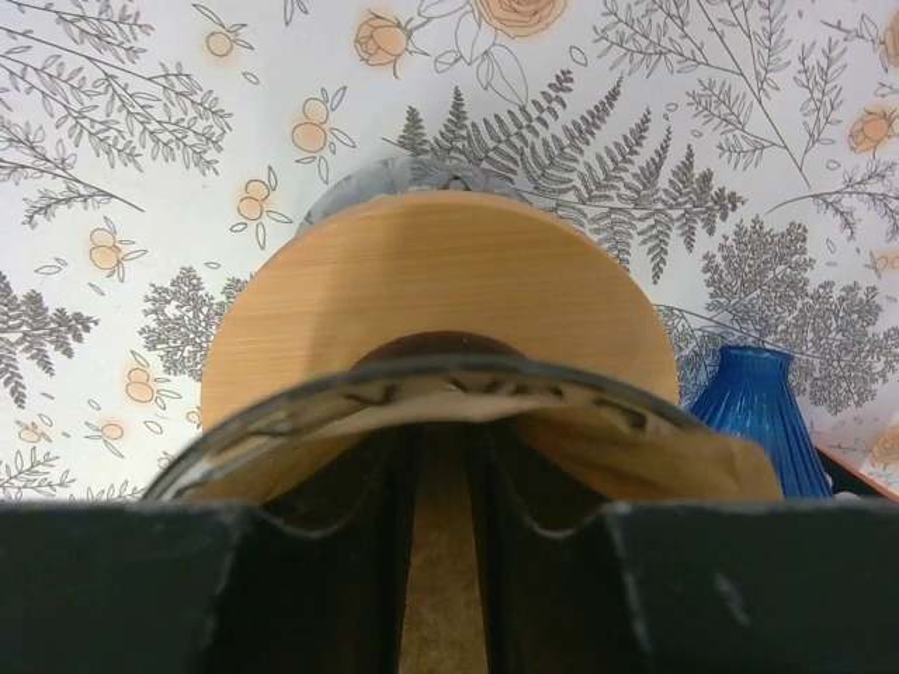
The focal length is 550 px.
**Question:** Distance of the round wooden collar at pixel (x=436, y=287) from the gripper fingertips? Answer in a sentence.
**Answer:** The distance separating the round wooden collar at pixel (x=436, y=287) from the fingertips is 4 centimeters.

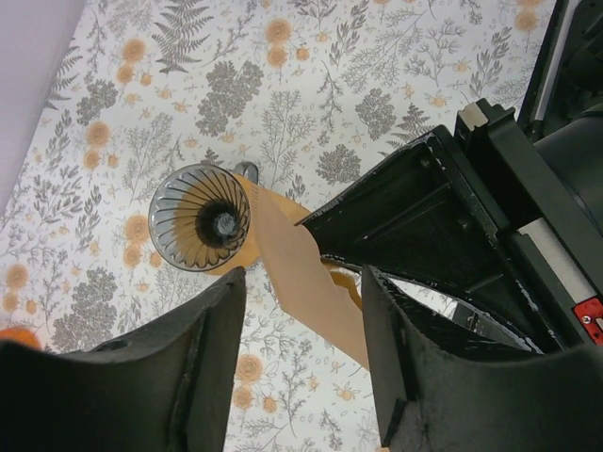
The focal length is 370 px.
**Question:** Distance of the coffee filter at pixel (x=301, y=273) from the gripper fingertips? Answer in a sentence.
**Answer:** The distance separating the coffee filter at pixel (x=301, y=273) from the fingertips is 3 centimeters.

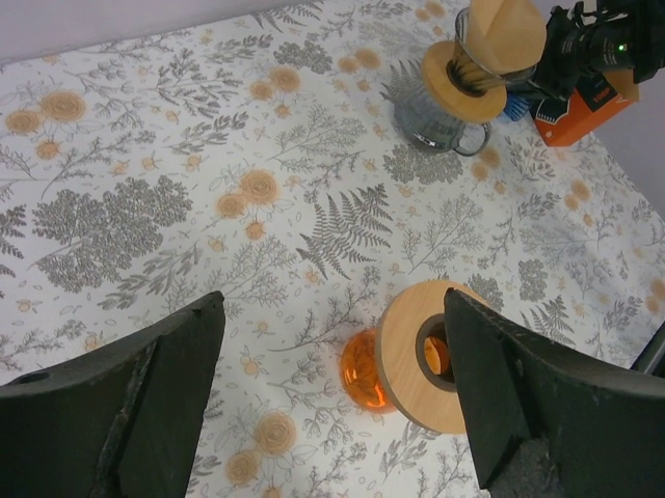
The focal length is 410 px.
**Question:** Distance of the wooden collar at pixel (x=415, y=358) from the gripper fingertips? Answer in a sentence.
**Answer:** The distance separating the wooden collar at pixel (x=415, y=358) from the fingertips is 18 centimeters.

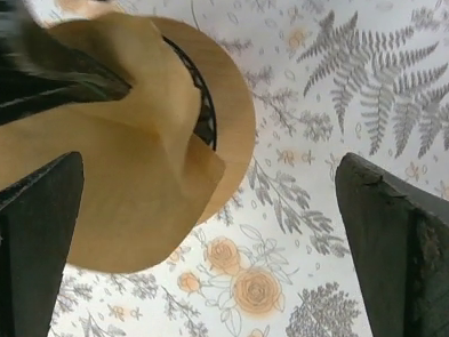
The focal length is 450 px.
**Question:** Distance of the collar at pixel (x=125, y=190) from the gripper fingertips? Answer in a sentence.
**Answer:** The distance separating the collar at pixel (x=125, y=190) from the fingertips is 6 centimeters.

